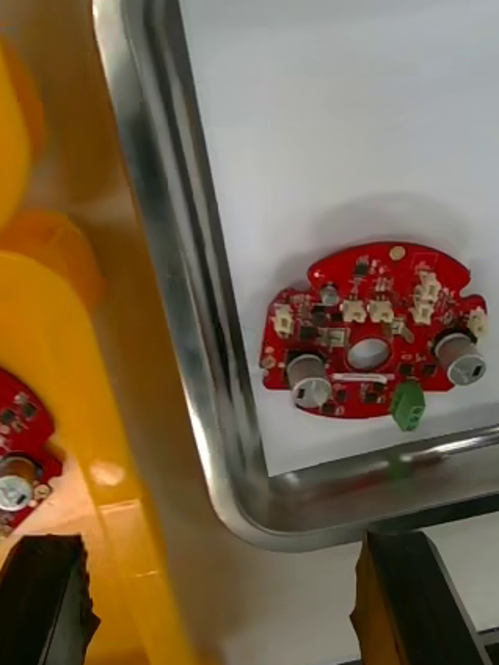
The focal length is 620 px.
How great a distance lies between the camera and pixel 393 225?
24.2cm

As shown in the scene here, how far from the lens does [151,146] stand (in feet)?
0.625

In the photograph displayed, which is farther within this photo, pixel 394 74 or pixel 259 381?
pixel 259 381

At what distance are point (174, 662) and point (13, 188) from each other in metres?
0.187

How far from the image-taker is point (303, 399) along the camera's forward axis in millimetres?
252

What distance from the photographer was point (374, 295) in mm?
240

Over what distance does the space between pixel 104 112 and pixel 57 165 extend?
26mm

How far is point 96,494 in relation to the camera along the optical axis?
0.203m

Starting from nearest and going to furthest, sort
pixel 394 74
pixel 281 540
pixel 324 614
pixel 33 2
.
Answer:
1. pixel 33 2
2. pixel 394 74
3. pixel 281 540
4. pixel 324 614

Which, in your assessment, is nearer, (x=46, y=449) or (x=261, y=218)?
(x=261, y=218)

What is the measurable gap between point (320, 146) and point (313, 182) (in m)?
0.014

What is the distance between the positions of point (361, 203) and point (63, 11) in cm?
12.7

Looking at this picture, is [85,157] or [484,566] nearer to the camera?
[85,157]

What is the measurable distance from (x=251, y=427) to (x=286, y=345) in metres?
0.044

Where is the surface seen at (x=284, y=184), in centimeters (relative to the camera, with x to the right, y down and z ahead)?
(1.3, -5.6, 22.8)

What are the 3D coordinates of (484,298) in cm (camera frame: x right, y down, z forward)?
(9.9, -1.5, 26.3)

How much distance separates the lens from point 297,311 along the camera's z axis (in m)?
0.242

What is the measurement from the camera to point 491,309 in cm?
26.6

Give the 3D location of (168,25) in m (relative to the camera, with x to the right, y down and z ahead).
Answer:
(-0.027, -0.102, 0.195)

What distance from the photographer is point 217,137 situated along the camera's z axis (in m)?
0.217

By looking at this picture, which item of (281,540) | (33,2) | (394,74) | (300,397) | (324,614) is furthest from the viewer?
(324,614)

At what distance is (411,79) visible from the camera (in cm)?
21.6

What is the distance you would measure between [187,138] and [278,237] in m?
0.053
